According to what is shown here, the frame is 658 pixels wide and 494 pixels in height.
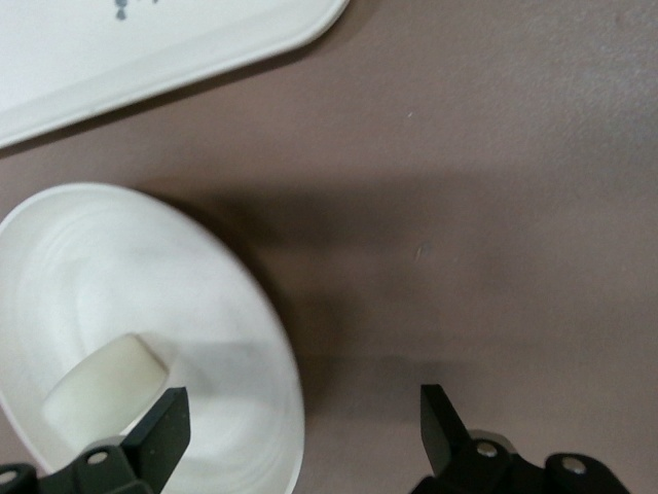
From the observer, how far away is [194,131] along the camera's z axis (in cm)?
17.6

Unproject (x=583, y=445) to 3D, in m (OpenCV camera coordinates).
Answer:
(0.099, 0.077, 0.155)

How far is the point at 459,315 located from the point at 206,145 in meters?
0.130

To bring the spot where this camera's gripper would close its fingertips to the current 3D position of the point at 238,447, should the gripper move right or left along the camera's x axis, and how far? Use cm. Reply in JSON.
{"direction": "left", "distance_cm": 3.8}

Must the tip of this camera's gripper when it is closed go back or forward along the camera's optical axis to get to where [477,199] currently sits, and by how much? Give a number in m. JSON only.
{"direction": "back", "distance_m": 0.018}

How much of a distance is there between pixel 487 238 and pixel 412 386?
0.072 m

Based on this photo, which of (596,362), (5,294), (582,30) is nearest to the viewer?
(582,30)

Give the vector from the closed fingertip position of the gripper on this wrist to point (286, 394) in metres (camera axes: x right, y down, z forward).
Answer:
(-0.010, 0.008, 0.021)

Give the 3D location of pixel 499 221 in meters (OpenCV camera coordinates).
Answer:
(0.061, -0.010, 0.145)

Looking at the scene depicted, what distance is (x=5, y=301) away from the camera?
22.3 cm

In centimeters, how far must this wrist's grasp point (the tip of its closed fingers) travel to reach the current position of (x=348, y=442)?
4.7

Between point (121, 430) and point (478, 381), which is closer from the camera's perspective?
point (478, 381)

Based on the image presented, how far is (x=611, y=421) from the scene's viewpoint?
0.488 feet

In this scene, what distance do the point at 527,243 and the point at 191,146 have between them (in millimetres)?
145

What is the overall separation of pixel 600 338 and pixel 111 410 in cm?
21.1

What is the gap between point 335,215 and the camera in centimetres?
16.5

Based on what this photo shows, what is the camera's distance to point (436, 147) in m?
0.146

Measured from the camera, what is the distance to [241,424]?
0.203m

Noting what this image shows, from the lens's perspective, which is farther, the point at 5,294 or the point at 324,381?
the point at 5,294

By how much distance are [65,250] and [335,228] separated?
148mm

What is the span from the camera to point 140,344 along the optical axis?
211 millimetres

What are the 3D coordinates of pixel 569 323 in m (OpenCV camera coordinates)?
(0.088, 0.028, 0.146)

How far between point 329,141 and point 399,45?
4.2 centimetres

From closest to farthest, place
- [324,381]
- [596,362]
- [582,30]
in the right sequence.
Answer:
[582,30] → [596,362] → [324,381]

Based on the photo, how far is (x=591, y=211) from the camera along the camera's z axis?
134 millimetres

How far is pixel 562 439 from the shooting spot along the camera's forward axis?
0.514 feet

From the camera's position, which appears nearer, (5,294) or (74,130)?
(74,130)
